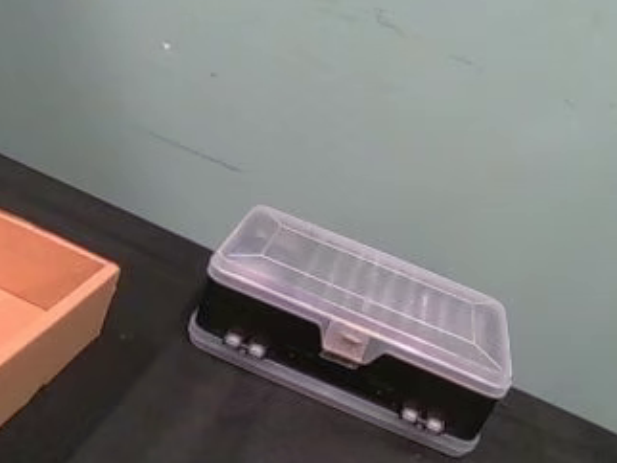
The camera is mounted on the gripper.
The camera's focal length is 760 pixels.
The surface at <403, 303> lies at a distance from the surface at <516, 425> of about 10.5 centimetres.
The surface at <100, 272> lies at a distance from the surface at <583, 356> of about 53.4 centimetres.
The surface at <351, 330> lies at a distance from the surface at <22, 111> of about 56.7 centimetres.
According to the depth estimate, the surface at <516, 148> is 67.6 centimetres from the camera.
